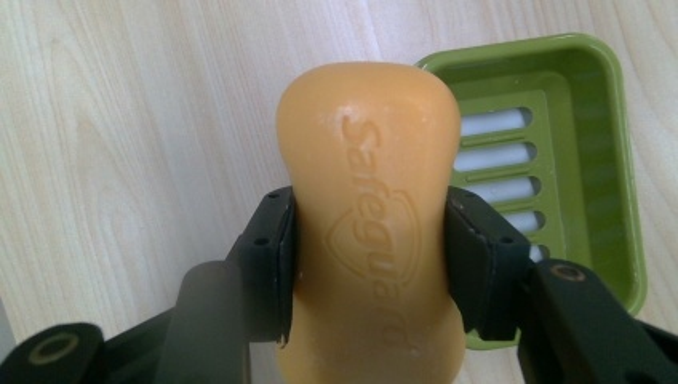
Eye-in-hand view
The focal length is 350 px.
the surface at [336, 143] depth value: 3 inches
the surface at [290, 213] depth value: 3 inches
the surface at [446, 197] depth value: 4 inches
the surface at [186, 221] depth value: 7 inches
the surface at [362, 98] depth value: 3 inches
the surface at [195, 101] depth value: 7 inches
